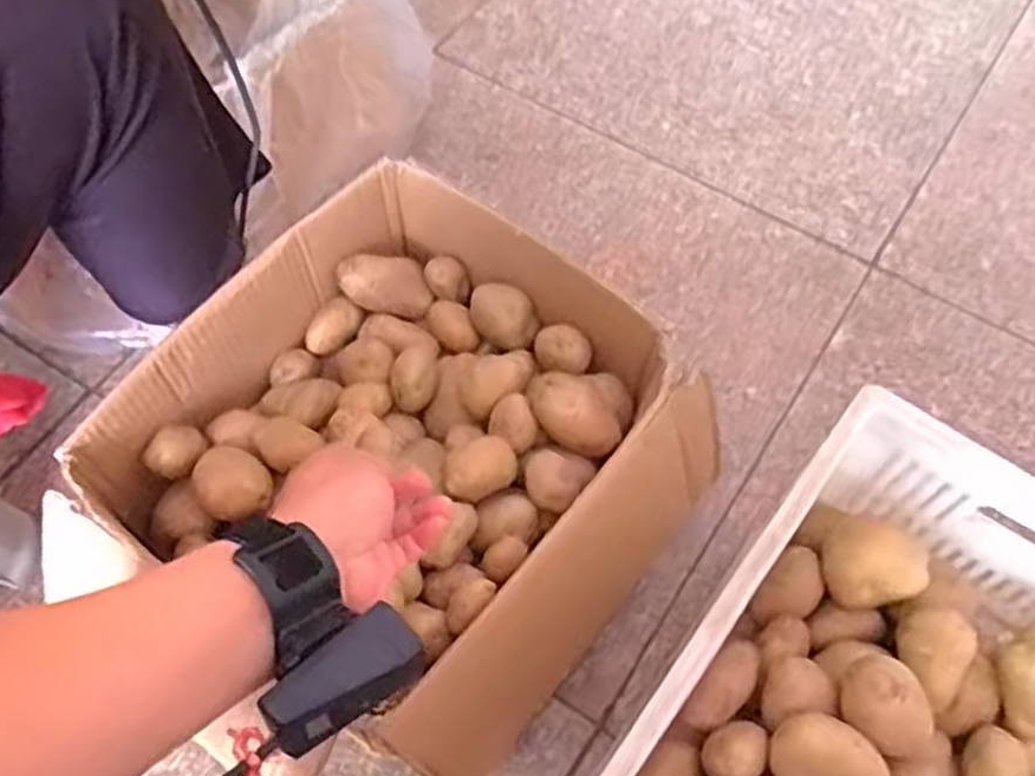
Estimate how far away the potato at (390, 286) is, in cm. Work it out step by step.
Edges: (335, 274), (432, 293)
Actual size ≈ 9.0 cm
Size in the image = √((432 − 335)² + (293 − 274)²) = 99 px
Focal length ≈ 860 px
Distance from the camera = focal length × actual size ÷ size in the image = 860 × 9.0 ÷ 99 = 78.2 cm
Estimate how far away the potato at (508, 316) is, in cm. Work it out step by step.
Edges: (469, 316), (537, 316)
Actual size ≈ 6.2 cm
Size in the image = 537 − 469 = 68 px
Distance from the camera = focal length × actual size ÷ size in the image = 860 × 6.2 ÷ 68 = 78.4 cm
